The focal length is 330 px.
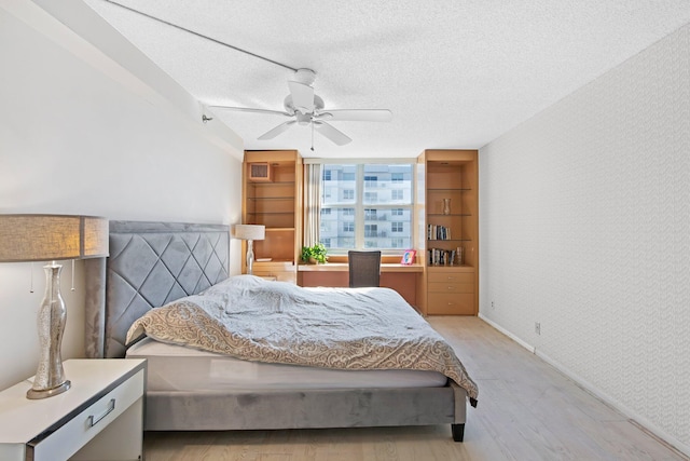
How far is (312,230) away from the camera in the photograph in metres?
5.55

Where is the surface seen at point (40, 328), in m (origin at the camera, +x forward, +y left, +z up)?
(1.44, 1.34, -0.43)

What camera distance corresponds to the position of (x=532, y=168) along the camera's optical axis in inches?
140

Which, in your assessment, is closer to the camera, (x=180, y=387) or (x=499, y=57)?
(x=180, y=387)

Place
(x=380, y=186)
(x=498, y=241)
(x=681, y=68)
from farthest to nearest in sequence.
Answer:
(x=380, y=186), (x=498, y=241), (x=681, y=68)

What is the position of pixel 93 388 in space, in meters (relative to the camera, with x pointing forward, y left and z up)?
(1.49, 1.15, -0.72)

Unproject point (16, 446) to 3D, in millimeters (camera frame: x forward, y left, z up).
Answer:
(1112, 1119, -735)

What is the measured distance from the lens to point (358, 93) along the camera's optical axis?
2959 millimetres

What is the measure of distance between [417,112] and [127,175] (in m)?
2.70

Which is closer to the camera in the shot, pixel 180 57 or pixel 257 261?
pixel 180 57

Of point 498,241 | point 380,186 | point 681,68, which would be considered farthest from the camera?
point 380,186

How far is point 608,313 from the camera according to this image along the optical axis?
8.13 ft

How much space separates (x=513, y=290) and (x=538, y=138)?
1769mm

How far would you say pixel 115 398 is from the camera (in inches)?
61.4

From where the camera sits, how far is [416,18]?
194 cm

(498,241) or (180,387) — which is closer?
(180,387)

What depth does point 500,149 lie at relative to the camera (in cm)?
430

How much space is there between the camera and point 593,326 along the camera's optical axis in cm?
262

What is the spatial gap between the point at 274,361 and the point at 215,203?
8.11 feet

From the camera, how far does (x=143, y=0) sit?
1796 millimetres

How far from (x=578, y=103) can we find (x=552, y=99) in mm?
290

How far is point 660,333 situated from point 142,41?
3.86 m

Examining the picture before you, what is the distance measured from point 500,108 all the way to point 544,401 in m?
2.68
